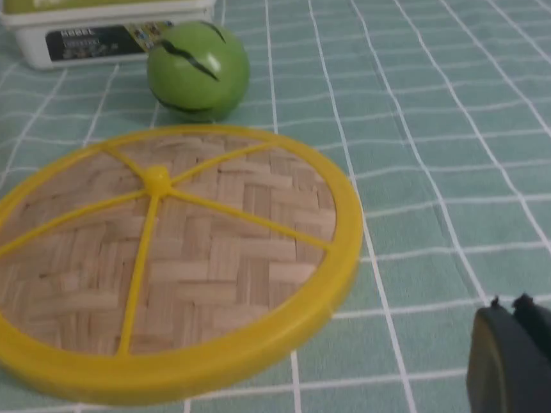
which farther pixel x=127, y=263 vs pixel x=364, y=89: pixel x=364, y=89
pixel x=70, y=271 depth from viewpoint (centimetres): 29.3
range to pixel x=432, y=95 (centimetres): 46.0
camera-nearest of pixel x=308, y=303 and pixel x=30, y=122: pixel x=308, y=303
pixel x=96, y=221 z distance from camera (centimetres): 31.6
